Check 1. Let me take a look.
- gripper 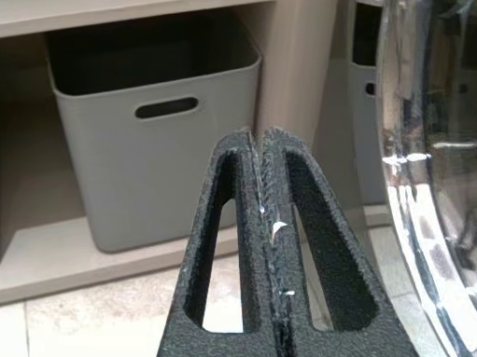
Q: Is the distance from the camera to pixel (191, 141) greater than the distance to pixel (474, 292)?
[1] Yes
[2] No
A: 1
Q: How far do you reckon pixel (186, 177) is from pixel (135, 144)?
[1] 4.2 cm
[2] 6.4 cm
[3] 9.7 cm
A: 3
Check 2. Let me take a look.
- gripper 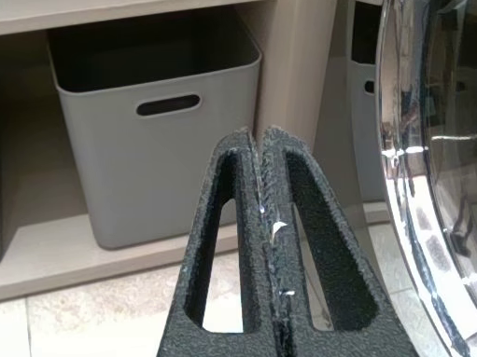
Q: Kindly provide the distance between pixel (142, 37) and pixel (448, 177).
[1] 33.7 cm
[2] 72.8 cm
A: 2
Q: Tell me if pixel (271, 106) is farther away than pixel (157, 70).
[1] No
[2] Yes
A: 1
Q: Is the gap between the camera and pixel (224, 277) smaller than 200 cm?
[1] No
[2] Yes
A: 2
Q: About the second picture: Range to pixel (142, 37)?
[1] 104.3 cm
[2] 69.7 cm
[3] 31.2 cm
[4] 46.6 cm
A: 1
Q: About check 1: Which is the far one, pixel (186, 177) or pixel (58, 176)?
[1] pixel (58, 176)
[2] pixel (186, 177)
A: 1
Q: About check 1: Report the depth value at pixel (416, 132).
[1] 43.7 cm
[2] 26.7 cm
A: 1
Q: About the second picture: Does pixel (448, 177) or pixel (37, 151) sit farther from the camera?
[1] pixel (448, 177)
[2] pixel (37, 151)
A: 2
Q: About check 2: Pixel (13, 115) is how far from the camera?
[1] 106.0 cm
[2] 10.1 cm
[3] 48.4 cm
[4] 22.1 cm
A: 1
